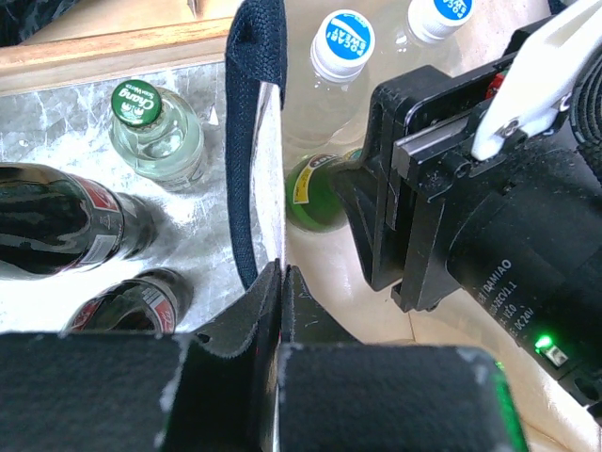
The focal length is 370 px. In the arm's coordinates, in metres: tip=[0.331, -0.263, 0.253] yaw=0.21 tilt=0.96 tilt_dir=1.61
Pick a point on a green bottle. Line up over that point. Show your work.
Green bottle: at (314, 209)
Spot straight below the gripper: (242, 259)
Error right in the picture ≈ 0.044 m
Error up in the picture ≈ 0.041 m
Picture right, in the arm's axes = (cos(yaw), sin(yaw)) = (cos(0.21), sin(0.21)) = (0.978, 0.208)
Picture up, in the arm's axes = (-sin(yaw), cos(yaw)) = (-0.208, 0.978)
Move = error right × picture right + error up × picture up = 0.044 × (0.978, 0.208) + 0.041 × (-0.208, 0.978) = (0.035, 0.049) m
Target = tip + move = (0.331, -0.263) + (0.035, 0.049) = (0.366, -0.214) m
Length of the move = √(0.035² + 0.049²) = 0.060 m
Lined up already (within 0.02 m)? 0.060 ≥ 0.02, so no
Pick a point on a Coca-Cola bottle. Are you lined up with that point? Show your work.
Coca-Cola bottle: at (63, 223)
Spot straight below the gripper: (242, 259)
Error right in the picture ≈ -0.101 m
Error up in the picture ≈ 0.020 m
Picture right, in the arm's axes = (cos(yaw), sin(yaw)) = (cos(0.21), sin(0.21)) = (0.978, 0.208)
Picture up, in the arm's axes = (-sin(yaw), cos(yaw)) = (-0.208, 0.978)
Move = error right × picture right + error up × picture up = -0.101 × (0.978, 0.208) + 0.020 × (-0.208, 0.978) = (-0.103, -0.001) m
Target = tip + move = (0.331, -0.263) + (-0.103, -0.001) = (0.228, -0.264) m
Length of the move = √((-0.103)² + (-0.001)²) = 0.103 m
Lined up (within 0.02 m)? 0.103 ≥ 0.02, so no
